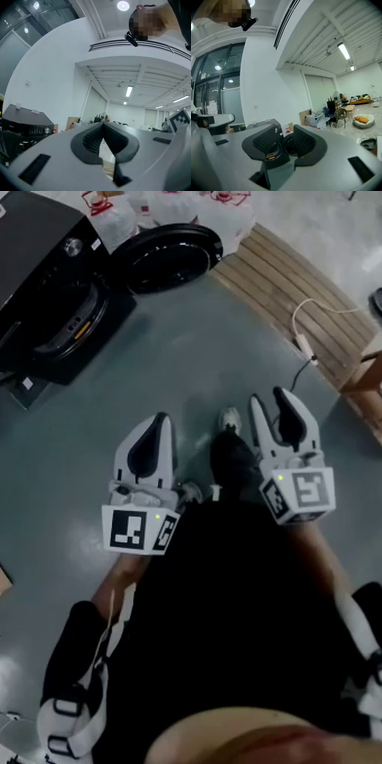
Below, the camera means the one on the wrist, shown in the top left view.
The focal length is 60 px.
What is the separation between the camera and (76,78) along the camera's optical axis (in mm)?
1818

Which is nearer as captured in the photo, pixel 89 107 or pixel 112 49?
pixel 112 49

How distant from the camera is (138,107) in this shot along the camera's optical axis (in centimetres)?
499.7

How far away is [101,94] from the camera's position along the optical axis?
4.169 m

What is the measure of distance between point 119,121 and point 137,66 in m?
5.499

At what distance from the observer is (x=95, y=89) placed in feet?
10.965

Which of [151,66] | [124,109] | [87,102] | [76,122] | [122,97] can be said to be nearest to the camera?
[151,66]

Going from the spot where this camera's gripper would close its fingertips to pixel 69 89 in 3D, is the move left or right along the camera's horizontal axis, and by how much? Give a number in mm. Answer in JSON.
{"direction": "left", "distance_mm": 814}

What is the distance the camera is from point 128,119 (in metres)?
4.991

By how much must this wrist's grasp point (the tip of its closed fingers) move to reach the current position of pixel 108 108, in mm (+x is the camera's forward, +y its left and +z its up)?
(6000, -1401, -1443)

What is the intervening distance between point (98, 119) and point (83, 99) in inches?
57.96

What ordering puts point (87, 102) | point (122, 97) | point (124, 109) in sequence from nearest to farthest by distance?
point (87, 102) < point (122, 97) < point (124, 109)

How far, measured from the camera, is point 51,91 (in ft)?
3.875

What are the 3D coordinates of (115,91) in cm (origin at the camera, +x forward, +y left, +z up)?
(351.9, -129.7, 28.2)

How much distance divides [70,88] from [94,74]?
124.7 centimetres

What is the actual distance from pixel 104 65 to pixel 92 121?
272.8cm

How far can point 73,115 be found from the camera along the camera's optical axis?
74.37 inches

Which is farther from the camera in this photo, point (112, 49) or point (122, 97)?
point (122, 97)

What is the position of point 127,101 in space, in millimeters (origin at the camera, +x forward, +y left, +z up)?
(4289, -2675, -501)

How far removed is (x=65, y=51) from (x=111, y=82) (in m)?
2.224

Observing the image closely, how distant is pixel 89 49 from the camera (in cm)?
200.7

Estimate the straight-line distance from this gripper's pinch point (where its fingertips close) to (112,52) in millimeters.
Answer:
1548

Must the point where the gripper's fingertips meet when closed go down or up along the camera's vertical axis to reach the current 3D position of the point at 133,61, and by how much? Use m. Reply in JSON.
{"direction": "up", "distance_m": 0.834}

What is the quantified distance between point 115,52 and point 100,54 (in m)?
0.385

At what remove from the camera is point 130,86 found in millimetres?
1860

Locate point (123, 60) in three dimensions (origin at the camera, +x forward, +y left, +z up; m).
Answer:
(1.080, -0.624, 0.814)

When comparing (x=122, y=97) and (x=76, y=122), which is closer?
(x=76, y=122)
